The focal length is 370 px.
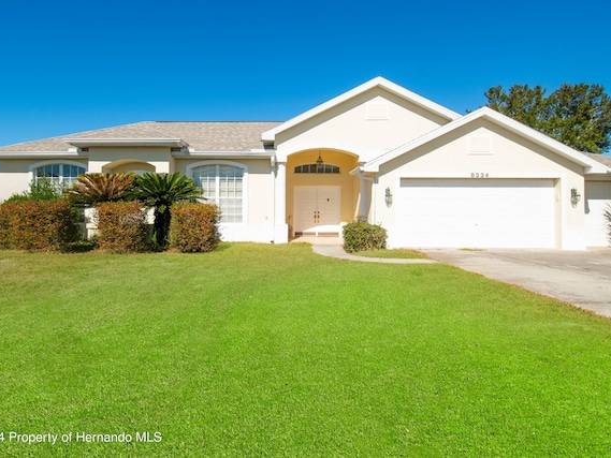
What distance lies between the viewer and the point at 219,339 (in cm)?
450

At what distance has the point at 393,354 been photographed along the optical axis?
4.04 meters

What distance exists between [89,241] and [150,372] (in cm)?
1327

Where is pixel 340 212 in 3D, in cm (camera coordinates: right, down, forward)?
(188, -85, 1979)

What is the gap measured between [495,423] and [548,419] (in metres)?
0.43

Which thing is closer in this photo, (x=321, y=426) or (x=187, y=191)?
(x=321, y=426)

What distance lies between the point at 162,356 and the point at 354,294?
3575 millimetres

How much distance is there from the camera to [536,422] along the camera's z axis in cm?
281

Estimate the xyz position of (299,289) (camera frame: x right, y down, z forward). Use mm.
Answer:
(-120, 1140, 7103)

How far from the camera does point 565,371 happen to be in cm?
360

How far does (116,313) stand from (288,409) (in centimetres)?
373

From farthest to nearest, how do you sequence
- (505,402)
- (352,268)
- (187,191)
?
(187,191) > (352,268) > (505,402)

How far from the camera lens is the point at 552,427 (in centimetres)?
275

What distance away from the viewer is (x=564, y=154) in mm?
13823

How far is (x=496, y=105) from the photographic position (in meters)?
45.0

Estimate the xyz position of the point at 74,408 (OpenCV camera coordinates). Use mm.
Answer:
(-1843, 1432, 3010)

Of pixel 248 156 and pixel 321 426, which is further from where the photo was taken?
pixel 248 156

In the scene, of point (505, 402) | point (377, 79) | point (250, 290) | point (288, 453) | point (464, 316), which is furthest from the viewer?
point (377, 79)

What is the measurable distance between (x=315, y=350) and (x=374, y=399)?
1.14 m

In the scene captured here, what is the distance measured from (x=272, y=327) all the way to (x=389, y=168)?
412 inches

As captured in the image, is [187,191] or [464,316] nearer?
[464,316]

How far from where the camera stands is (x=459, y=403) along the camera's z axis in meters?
3.05

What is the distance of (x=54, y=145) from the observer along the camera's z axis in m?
17.3
